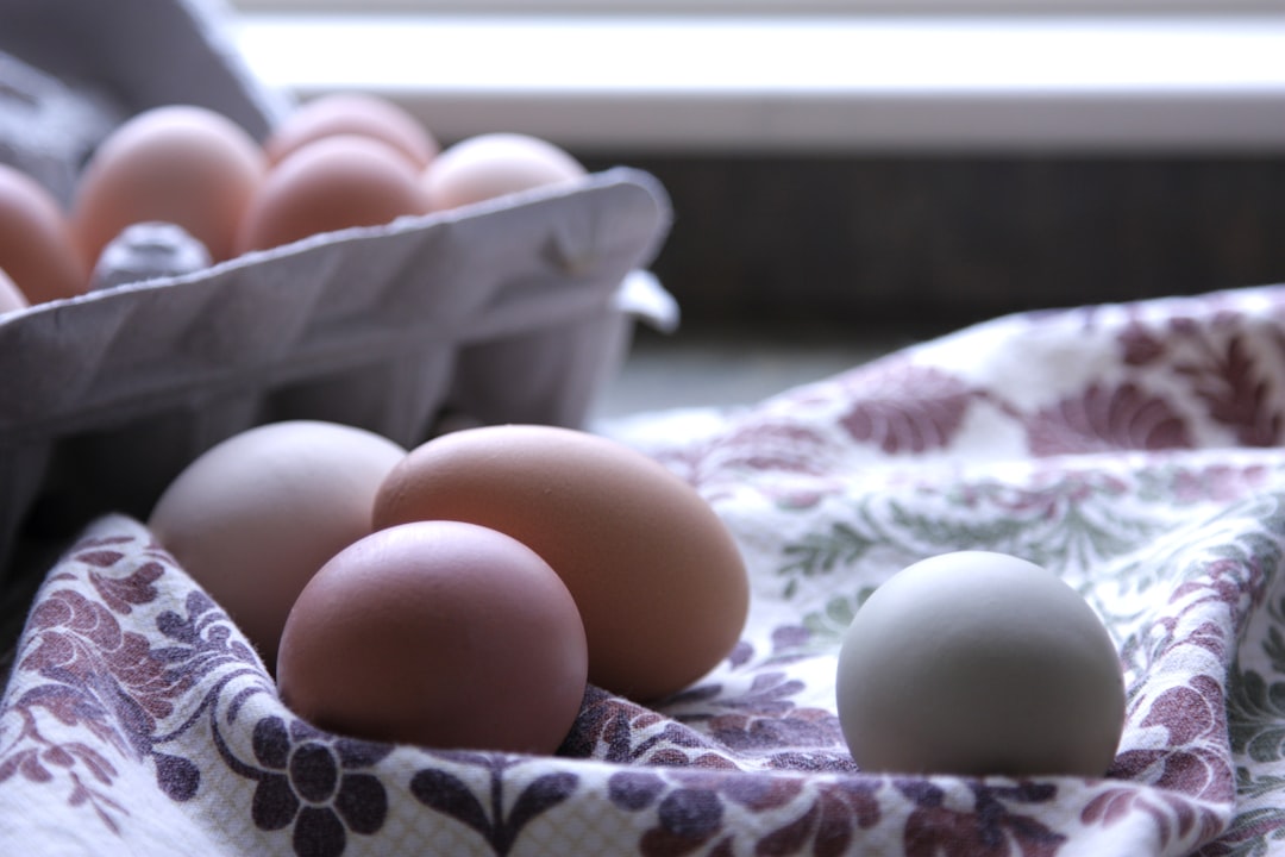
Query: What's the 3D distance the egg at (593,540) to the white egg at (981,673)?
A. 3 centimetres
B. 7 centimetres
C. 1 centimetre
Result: B
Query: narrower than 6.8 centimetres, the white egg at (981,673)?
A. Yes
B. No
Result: A
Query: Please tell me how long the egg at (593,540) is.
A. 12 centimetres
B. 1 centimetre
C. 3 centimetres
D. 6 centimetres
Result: D
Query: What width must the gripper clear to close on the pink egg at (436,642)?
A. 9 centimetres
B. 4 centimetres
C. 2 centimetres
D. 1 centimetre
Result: B
